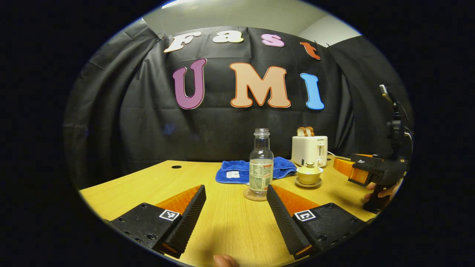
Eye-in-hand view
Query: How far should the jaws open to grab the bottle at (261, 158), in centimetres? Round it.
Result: approximately 6 cm
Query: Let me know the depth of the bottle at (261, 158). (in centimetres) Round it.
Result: approximately 26 cm
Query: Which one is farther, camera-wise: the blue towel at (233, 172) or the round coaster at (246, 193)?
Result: the blue towel
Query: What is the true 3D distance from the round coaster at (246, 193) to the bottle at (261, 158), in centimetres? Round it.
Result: approximately 13 cm
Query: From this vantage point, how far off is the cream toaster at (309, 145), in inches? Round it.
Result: approximately 17 in
